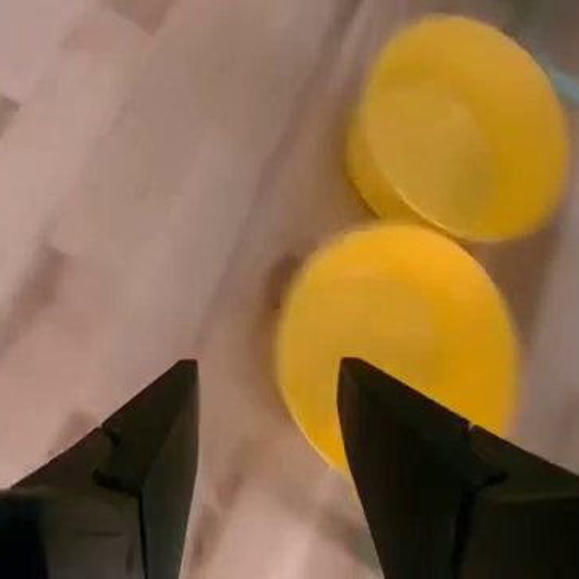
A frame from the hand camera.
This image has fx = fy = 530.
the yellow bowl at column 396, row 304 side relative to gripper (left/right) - Right
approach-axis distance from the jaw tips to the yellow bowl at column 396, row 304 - 15.8 centimetres
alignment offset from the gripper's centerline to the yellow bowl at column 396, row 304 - Right: 7.7 centimetres and down: 4.7 centimetres
